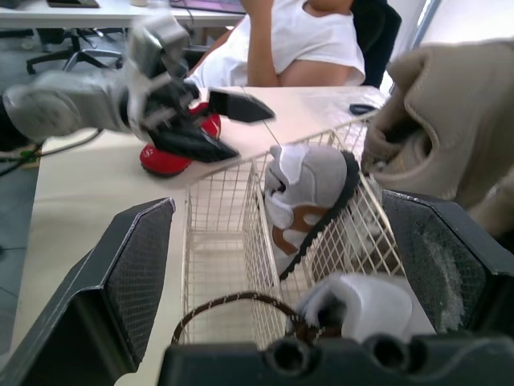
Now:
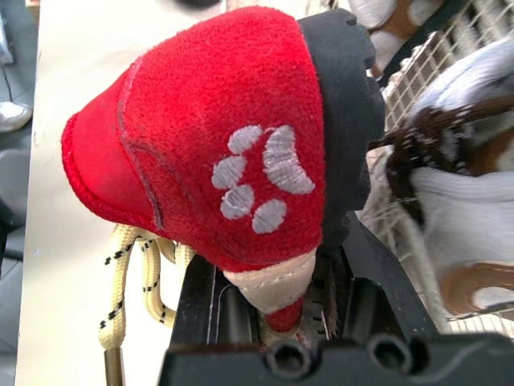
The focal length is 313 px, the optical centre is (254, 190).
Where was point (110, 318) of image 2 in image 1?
out of view
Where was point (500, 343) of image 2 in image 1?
on the gripper
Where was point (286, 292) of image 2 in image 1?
out of view
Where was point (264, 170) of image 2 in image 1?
out of view
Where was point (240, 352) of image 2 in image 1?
on the gripper
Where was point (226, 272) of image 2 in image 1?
out of view
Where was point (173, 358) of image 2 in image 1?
on the gripper
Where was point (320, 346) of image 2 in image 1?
on the gripper
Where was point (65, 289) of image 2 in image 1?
out of view
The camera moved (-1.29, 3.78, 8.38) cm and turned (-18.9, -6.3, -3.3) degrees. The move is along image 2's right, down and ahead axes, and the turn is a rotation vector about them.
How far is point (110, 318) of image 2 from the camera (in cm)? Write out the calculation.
In image 1: out of view, so can't triangulate
Estimated depth ≈ 6.5 cm
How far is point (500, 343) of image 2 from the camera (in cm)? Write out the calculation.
In image 1: it moves with the camera, so can't triangulate
Estimated depth ≈ 4.5 cm
